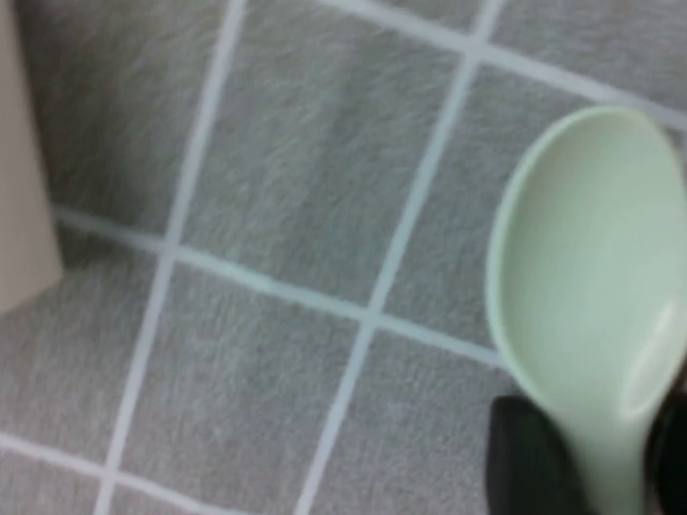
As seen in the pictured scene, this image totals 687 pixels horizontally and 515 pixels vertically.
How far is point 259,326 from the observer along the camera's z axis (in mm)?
118

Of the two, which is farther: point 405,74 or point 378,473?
point 378,473

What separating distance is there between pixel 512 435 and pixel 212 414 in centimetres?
5.6

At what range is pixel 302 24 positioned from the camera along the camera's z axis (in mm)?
103

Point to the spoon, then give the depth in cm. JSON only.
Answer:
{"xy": [595, 290], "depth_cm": 10.7}

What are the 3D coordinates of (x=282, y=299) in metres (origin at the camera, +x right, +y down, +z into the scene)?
(-0.011, 0.005, 0.116)

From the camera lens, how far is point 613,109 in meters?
0.10

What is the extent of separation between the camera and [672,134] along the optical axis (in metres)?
0.10

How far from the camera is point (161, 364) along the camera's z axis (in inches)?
4.78

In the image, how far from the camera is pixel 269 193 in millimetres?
111

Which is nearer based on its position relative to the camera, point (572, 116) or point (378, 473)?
point (572, 116)

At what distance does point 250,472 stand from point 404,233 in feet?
0.18

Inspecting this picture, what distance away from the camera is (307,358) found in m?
0.12

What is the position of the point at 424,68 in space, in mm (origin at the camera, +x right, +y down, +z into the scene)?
(13, -32, 103)

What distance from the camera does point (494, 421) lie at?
112 mm

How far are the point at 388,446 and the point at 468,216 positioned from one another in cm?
4.7

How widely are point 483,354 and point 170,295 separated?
57 millimetres
